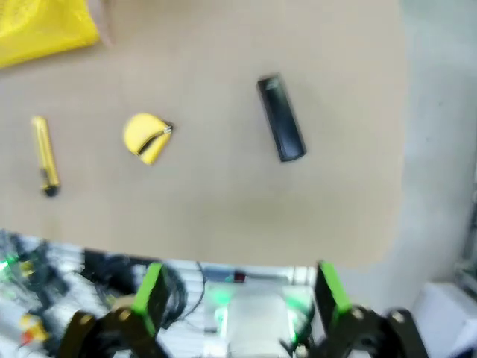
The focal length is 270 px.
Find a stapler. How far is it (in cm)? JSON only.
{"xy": [282, 118], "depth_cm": 32.2}
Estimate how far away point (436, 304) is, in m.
1.22
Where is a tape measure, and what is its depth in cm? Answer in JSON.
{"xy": [148, 137], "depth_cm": 35.5}
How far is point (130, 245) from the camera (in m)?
0.41
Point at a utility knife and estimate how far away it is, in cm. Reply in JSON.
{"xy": [45, 153], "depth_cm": 37.6}
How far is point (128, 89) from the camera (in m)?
0.36
